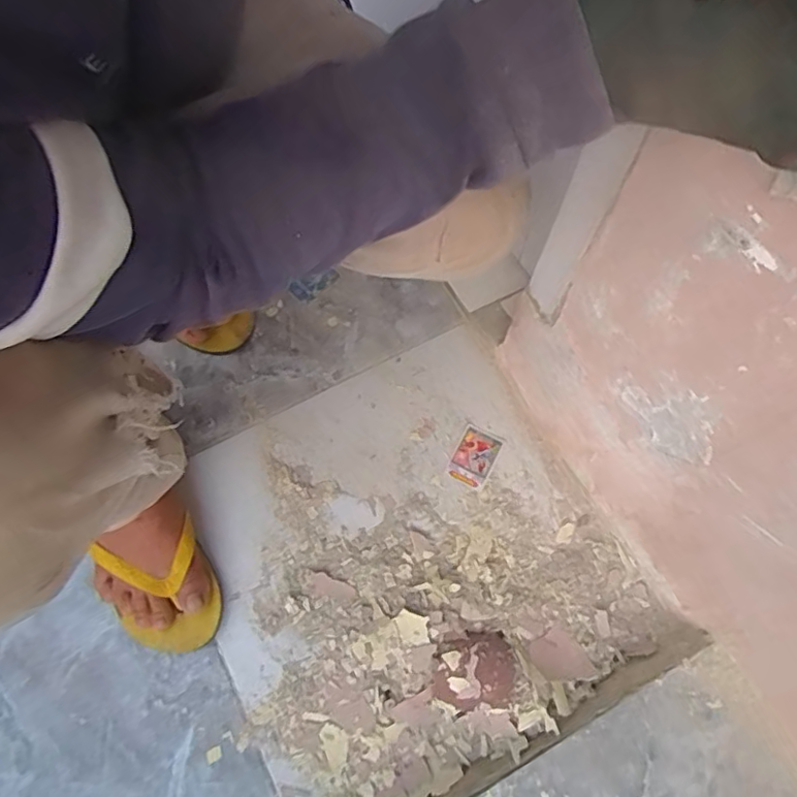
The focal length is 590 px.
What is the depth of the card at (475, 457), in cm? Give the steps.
Edge pixels: (487, 432), (462, 482)
True size ~ 6.1 cm
Size in pixels = sqrt((487 - 462)**2 + (482 - 432)**2) = 56 px
Distance = focal length * true size / size in pixels = 590 * 6.1 / 56 = 64.3 cm
